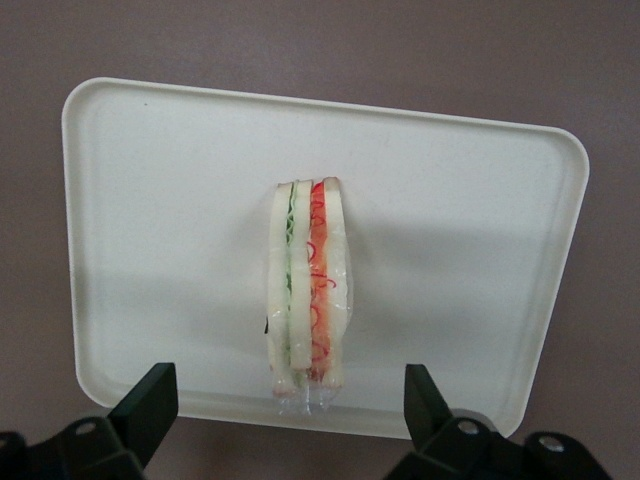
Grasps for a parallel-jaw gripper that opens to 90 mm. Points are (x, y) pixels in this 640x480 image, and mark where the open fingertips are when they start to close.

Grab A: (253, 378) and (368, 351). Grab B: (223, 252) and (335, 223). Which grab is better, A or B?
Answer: A

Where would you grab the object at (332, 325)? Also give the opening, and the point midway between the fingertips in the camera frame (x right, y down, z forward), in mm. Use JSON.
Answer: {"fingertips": [[243, 304], [377, 308]], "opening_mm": 85, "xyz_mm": [-8, 39, 248]}

